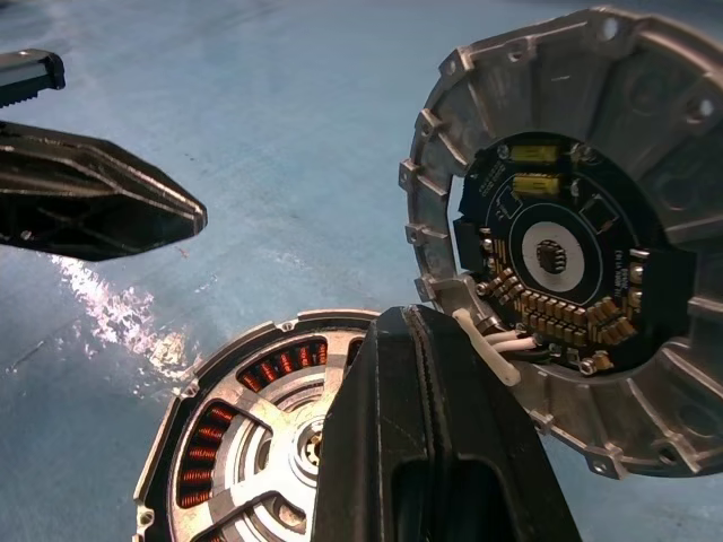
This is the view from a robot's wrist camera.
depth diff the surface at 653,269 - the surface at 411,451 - 0.02 m.
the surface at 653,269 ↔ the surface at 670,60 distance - 0.04 m.
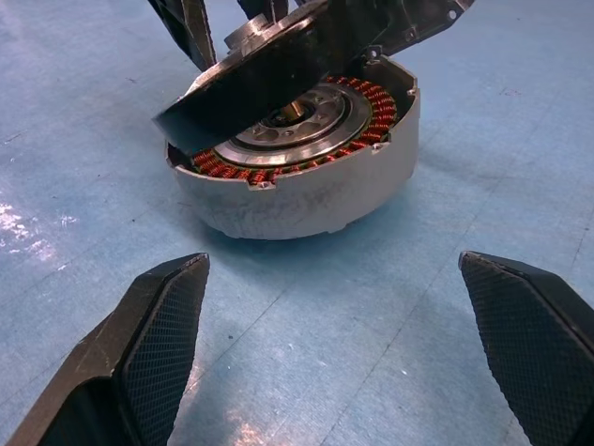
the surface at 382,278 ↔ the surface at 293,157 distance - 0.05 m.
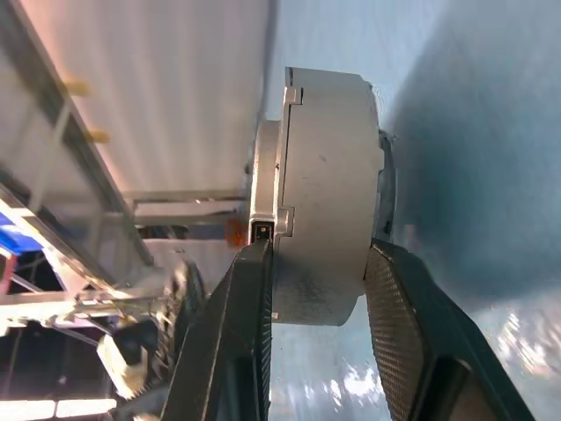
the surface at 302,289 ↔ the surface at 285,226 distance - 0.02 m.
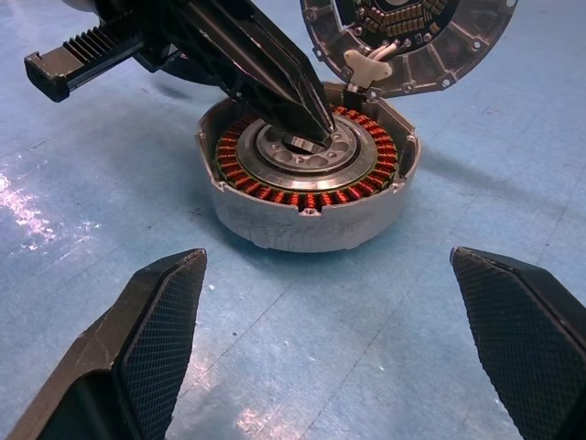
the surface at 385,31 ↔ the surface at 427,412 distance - 0.16 m.
